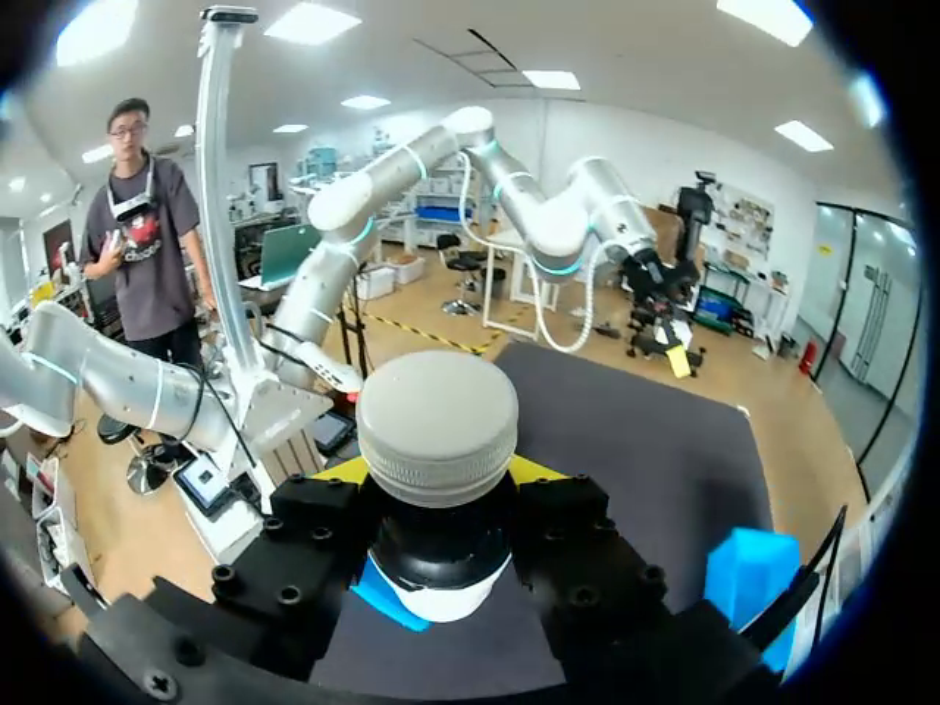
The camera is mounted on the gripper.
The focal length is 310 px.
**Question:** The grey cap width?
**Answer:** ~0.044 m.

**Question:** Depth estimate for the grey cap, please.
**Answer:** ~0.086 m.

